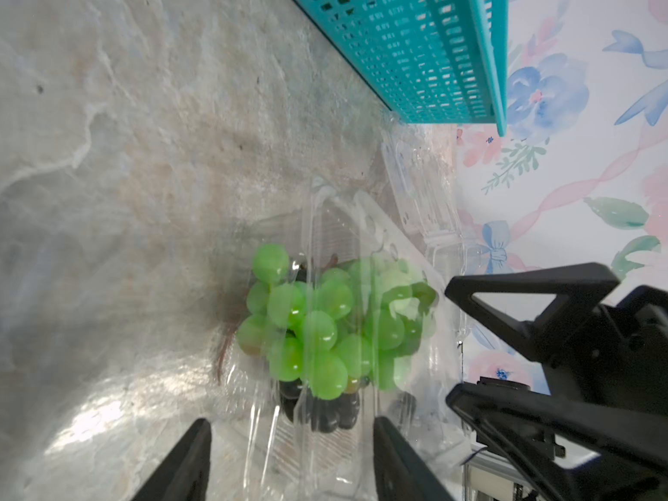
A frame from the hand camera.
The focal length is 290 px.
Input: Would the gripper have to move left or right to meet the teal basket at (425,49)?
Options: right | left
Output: right
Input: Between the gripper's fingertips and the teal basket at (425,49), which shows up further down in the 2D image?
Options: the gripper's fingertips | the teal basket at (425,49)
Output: the gripper's fingertips
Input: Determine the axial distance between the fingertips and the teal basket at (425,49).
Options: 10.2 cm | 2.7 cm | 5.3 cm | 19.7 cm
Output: 19.7 cm
